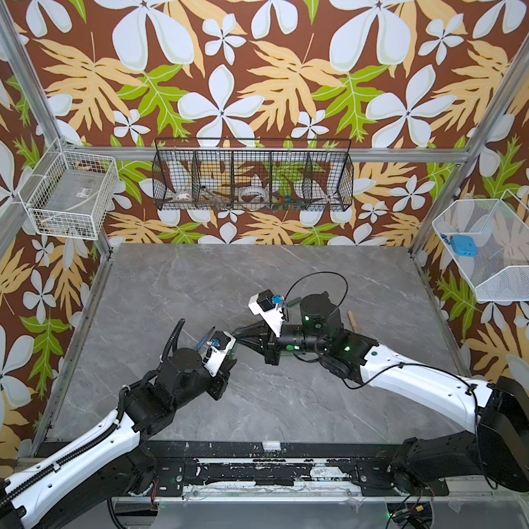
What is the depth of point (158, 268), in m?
1.18
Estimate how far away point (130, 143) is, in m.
0.94
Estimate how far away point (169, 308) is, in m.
1.07
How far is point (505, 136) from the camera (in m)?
0.84
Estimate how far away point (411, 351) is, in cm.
96.7
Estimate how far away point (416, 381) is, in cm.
49.8
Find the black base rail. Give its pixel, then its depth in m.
(236, 469), 0.770 m
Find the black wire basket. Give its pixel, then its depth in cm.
(210, 173), 101.5 cm
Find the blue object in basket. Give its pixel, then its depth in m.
(463, 245), 0.874 m
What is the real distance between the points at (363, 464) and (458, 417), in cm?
39.4
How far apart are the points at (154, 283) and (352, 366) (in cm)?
77.6
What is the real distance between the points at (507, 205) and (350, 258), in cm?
50.2
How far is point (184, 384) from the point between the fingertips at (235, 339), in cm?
16.3
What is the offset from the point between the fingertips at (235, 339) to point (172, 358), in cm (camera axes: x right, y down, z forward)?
-11.1, 1.2, -12.6
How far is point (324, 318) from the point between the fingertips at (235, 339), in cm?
22.2
